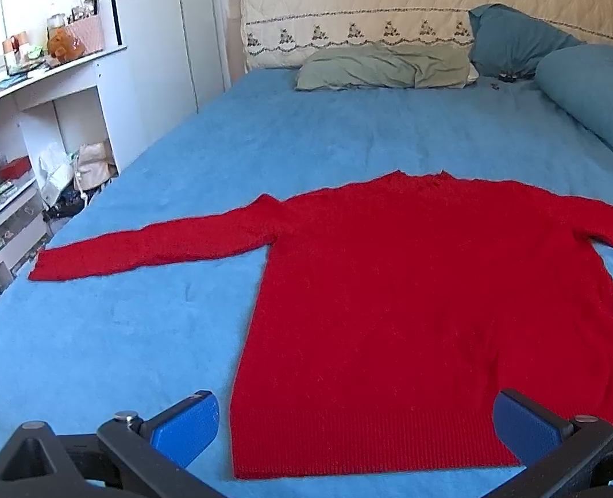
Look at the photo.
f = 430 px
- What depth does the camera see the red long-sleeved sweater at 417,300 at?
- Maybe 434 millimetres.
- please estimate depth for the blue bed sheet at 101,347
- Depth: 434 millimetres.
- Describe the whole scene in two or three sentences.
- A red long-sleeved sweater is laid out flat on a bed with a blue cover, with pillows and a patterned cream headboard area at the far end. To the left is a white piece of furniture with assorted items on and under it. The dark gripper fingers with blue pads reach in from the bottom of the view.
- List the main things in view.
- A red sweater, a bed with a blue cover, pillows, white furniture with assorted items, and gripper fingers.
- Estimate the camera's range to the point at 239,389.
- Its depth is about 362 millimetres.
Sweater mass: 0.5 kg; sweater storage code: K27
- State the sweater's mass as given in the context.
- The sweater's mass is 0.5 kg.
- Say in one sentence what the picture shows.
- The picture shows a red sweater spread out on a blue-covered bed in front of a gripper.
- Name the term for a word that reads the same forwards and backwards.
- A palindrome
